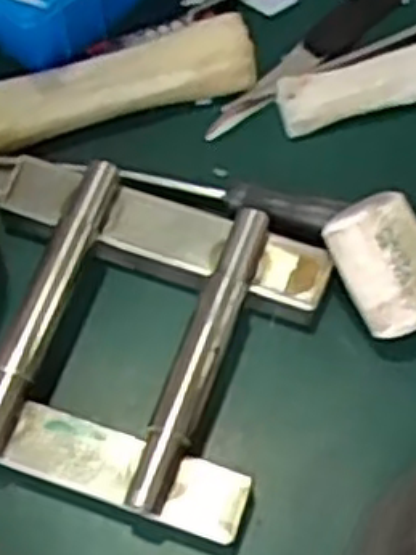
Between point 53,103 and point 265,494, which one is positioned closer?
point 265,494

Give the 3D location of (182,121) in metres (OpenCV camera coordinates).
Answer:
(-0.016, -0.094, 0.615)

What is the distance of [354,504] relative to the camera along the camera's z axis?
1.754 ft

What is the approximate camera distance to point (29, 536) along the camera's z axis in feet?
1.691

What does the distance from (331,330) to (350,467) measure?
3.06 inches

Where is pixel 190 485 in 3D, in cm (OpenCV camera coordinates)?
(-0.9, 10.8, 50.3)

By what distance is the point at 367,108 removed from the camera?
608 millimetres

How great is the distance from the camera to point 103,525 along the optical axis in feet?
1.697

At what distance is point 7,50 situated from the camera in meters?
0.629

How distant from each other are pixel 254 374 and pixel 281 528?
8.9cm

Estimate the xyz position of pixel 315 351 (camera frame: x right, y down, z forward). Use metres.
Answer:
(0.061, 0.042, 0.556)

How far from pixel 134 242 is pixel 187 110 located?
103mm

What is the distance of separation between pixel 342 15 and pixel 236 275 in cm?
21.4

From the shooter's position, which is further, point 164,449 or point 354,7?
point 354,7

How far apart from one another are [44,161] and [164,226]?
8.3 centimetres

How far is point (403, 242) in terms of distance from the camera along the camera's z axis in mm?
525

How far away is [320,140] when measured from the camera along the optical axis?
2.002 ft

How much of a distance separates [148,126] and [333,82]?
11.3 centimetres

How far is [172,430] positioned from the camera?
49.8 cm

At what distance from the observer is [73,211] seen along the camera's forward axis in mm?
555
